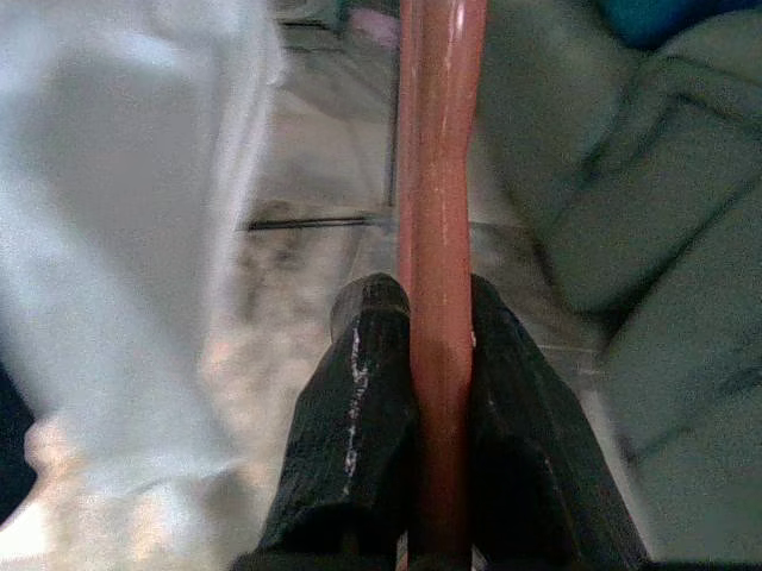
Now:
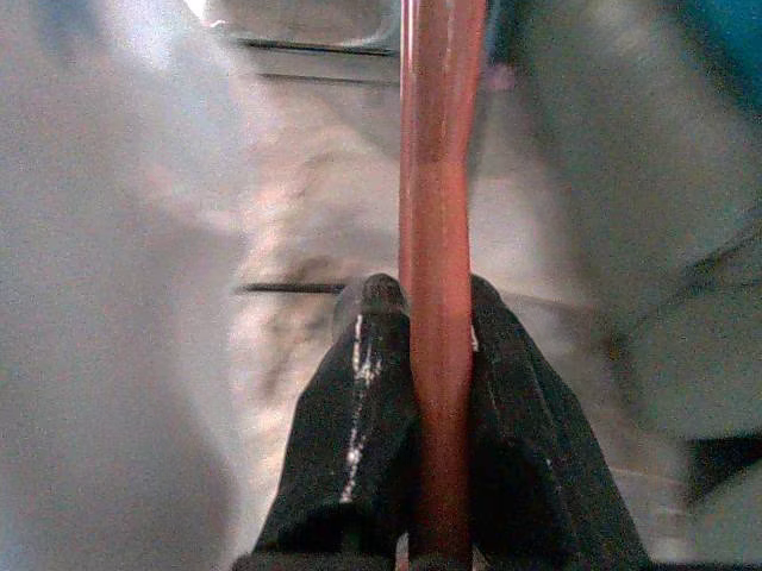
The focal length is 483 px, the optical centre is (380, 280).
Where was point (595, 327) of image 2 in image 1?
[522, 239]
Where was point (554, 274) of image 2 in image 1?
[484, 202]
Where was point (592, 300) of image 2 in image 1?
[515, 220]
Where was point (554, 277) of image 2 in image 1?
[484, 205]
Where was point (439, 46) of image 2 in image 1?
moved
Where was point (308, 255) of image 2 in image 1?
[265, 201]
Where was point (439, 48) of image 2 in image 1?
moved
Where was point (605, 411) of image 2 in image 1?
[536, 308]
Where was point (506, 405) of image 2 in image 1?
on the gripper
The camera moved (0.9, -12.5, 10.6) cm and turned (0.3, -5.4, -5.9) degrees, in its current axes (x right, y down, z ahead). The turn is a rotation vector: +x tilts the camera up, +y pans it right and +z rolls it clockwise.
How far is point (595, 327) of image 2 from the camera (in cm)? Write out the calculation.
Same point in image 1: (522, 239)
Lens distortion: small
With the camera's turn undone = (522, 239) rotated by (-0.3, 5.4, 5.9) degrees = (576, 258)
Shift in y = 258 - 327 = -69 px
Pixels from centre = 258 - 280 = -22 px
Depth = (focal length * move down - pixels from centre * move ahead) / shift = (483 * (-12.5) - (-22) * 10.6) / (-69) = (-6037.5 - (-233.2)) / (-69) = -5804.3 / (-69) = 84.1 cm
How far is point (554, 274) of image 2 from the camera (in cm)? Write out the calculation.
Same point in image 1: (484, 202)
Lens distortion: small
With the camera's turn undone = (484, 202) rotated by (-0.3, 5.4, 5.9) degrees = (540, 216)
Shift in y = 216 - 274 = -58 px
Pixels from centre = 216 - 280 = -64 px
Depth = (focal length * move down - pixels from centre * move ahead) / shift = (483 * (-12.5) - (-64) * 10.6) / (-58) = (-6037.5 - (-678.4)) / (-58) = -5359.1 / (-58) = 92.4 cm
